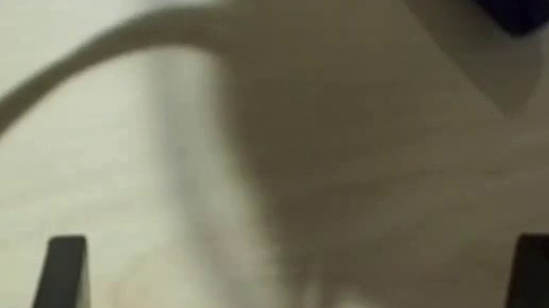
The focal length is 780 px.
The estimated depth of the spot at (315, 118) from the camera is 0.222 m.
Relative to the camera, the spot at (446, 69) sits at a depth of 0.226 m.
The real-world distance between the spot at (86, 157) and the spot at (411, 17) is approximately 0.097 m.
